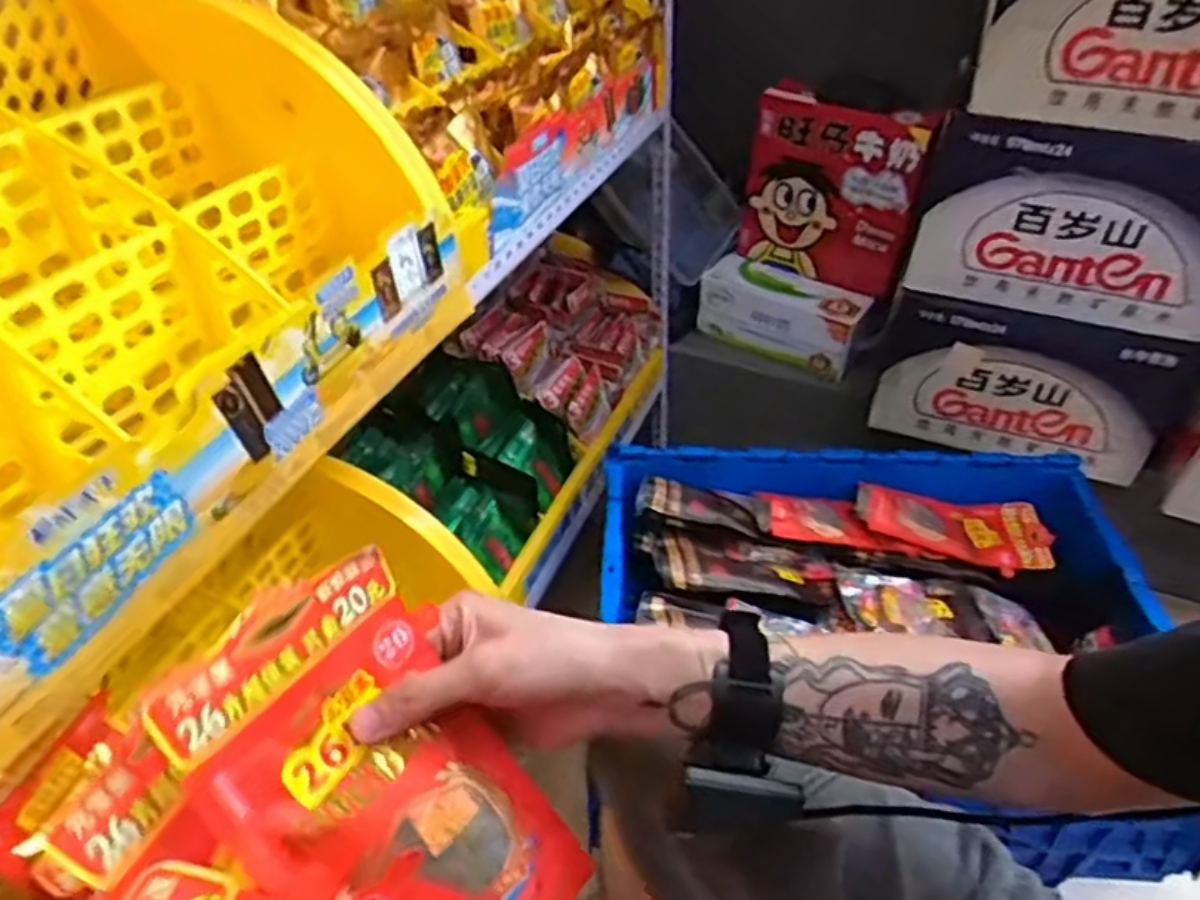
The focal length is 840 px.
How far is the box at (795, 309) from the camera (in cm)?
144.4
